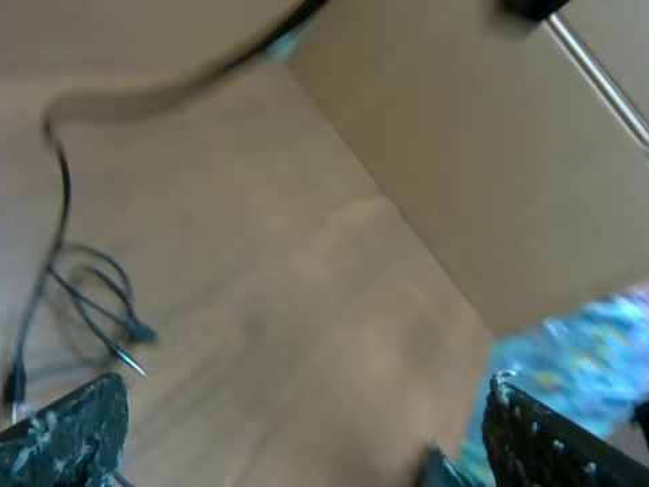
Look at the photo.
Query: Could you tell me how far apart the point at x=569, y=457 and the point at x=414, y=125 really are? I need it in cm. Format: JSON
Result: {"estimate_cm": 90.4}
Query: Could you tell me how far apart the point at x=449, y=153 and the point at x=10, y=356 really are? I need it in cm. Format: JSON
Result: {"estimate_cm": 79.9}
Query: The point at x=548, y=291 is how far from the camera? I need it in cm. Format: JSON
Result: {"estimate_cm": 91.5}
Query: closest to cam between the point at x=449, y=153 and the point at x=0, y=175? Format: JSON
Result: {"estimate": "point at x=0, y=175"}
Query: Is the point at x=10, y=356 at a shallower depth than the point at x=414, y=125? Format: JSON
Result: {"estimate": true}
